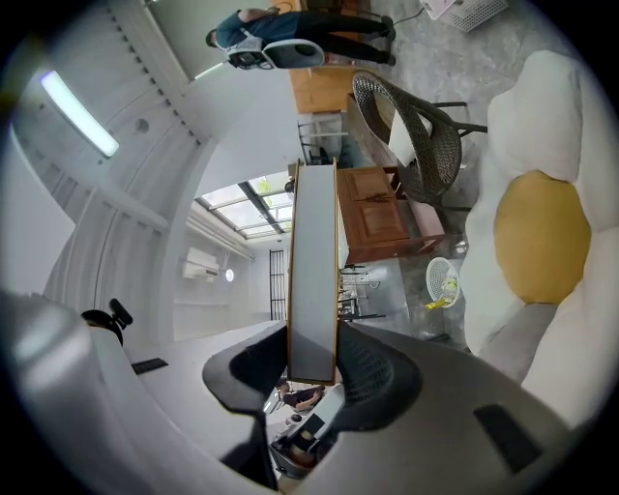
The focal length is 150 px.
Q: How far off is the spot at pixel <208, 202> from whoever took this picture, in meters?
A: about 4.38 m
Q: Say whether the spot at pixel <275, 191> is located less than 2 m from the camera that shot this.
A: no
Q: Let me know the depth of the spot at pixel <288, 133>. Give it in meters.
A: about 2.35 m
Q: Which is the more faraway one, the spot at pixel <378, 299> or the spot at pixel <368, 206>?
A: the spot at pixel <378, 299>
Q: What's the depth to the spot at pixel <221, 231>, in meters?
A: about 5.36 m
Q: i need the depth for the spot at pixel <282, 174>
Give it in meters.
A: about 3.69 m
